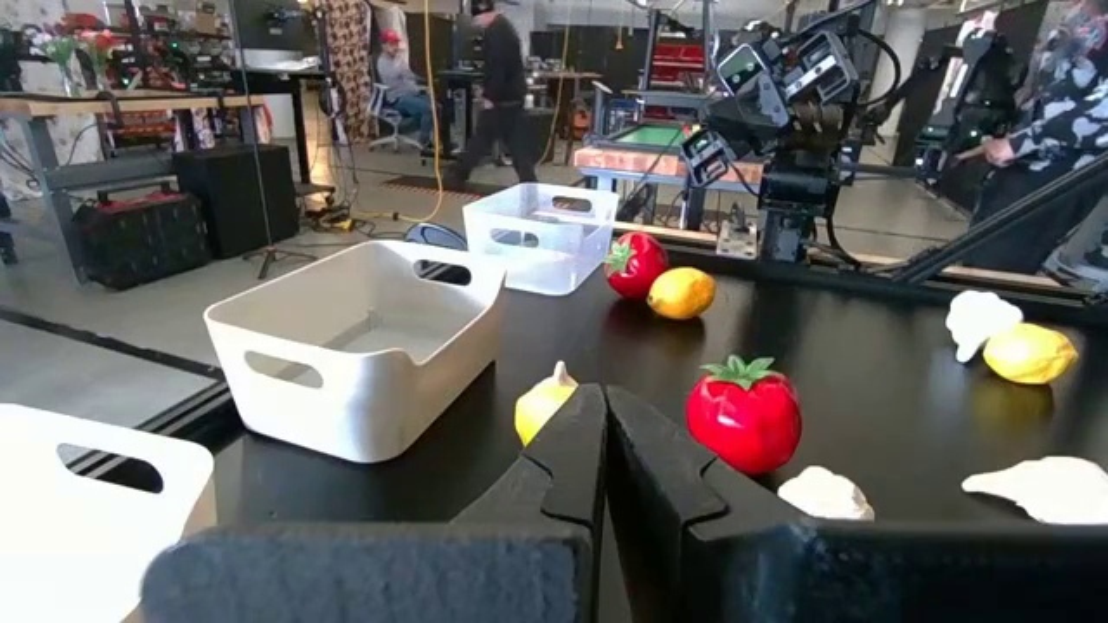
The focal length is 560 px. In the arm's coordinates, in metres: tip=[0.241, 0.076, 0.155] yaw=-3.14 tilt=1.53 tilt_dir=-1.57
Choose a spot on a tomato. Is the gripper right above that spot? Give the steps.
Tomato: at (745, 412)
Where the gripper would land: below the picture
Gap right in the picture ≈ 0.101 m
Gap up in the picture ≈ 0.186 m
Picture right, in the arm's axes = (cos(yaw), sin(yaw)) = (cos(-3.14), sin(-3.14)) = (-1.000, -0.002)
Picture up, in the arm's axes = (-sin(yaw), cos(yaw)) = (0.002, -1.000)
Move = gap right · picture right + gap up · picture up = 0.101 · (-1.000, -0.002) + 0.186 · (0.002, -1.000) = (-0.101, -0.186) m
Goal = tip + move = (0.241, 0.076) + (-0.101, -0.186) = (0.140, -0.110) m
Distance to move = √((-0.101)² + (-0.186)²) = 0.212 m
Lined up (within 0.02 m)? 0.212 ≥ 0.02, so no
